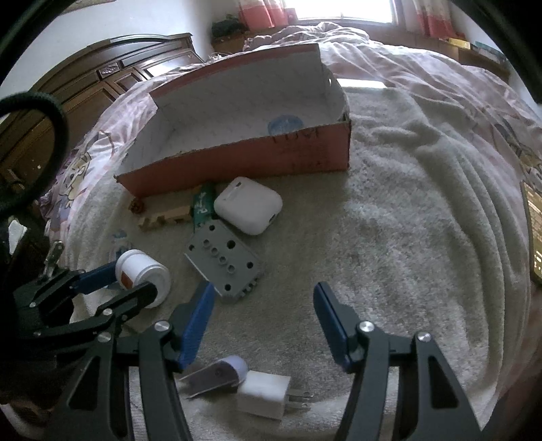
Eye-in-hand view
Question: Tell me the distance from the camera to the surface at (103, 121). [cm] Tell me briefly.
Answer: The depth at the surface at (103, 121) is 47.7 cm.

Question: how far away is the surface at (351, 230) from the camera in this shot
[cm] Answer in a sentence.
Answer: Looking through the camera, the surface at (351, 230) is about 15.0 cm away.

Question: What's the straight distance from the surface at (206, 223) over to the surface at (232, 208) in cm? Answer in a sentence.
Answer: The distance of the surface at (206, 223) from the surface at (232, 208) is about 2.6 cm.

